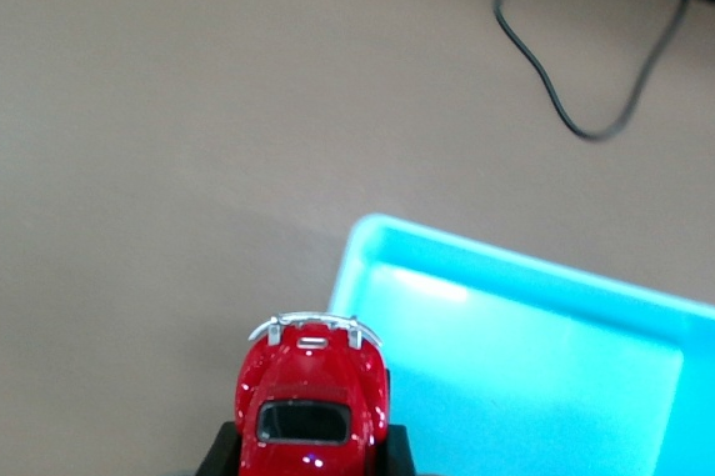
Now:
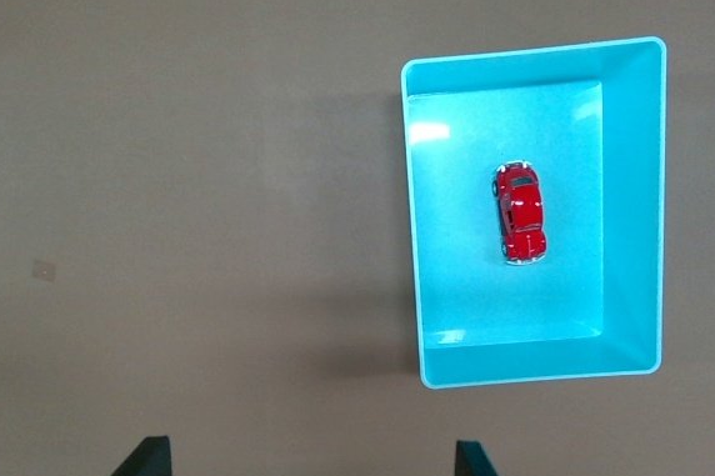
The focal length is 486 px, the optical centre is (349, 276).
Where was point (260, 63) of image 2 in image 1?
[188, 133]
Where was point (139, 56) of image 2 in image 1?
[27, 61]
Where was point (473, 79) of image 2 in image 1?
[486, 278]
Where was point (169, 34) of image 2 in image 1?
[82, 48]
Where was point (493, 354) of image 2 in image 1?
out of view
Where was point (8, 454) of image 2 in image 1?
out of view
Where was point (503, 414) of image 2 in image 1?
out of view
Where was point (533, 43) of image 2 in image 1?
[596, 256]
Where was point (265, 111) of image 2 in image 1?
[166, 202]
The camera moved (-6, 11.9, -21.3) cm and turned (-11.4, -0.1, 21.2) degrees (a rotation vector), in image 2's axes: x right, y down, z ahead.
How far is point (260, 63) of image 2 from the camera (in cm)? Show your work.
Same point in image 1: (188, 133)
Lens distortion: small
Corrected for the turn = (188, 133) rotated by (11.4, 0.1, -21.2) degrees = (116, 98)
Disparity in x = 116 − 260 = -144 px
Pixels from centre = 116 − 349 = -233 px
Depth = (focal length × move right − pixels from centre × move ahead) ÷ disparity = (486 × (-6) − (-233) × (-21.3)) ÷ (-144) = (-2916 − 4962.9) ÷ (-144) = -7878.9 ÷ (-144) = 54.7 cm
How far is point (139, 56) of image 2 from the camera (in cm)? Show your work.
Same point in image 1: (27, 61)
Lens distortion: small
Corrected for the turn = (27, 61) rotated by (11.4, 0.1, -21.2) degrees = (-79, 86)
Disparity in x = -79 − 139 = -218 px
Pixels from centre = -79 − 349 = -428 px
Depth = (focal length × move right − pixels from centre × move ahead) ÷ disparity = (486 × (-6) − (-428) × (-21.3)) ÷ (-218) = (-2916 − 9116.4) ÷ (-218) = -12032.4 ÷ (-218) = 55.2 cm
